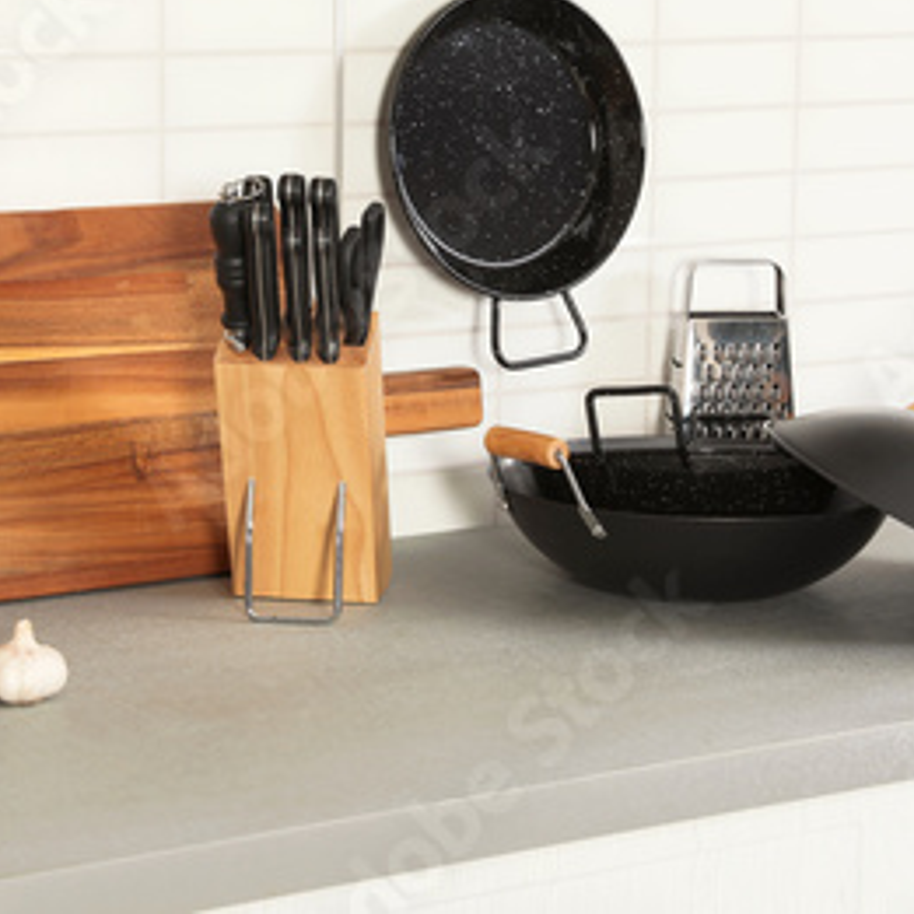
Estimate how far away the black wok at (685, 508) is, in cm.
191.8
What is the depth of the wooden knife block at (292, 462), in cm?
191.4
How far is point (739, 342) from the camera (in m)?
2.236
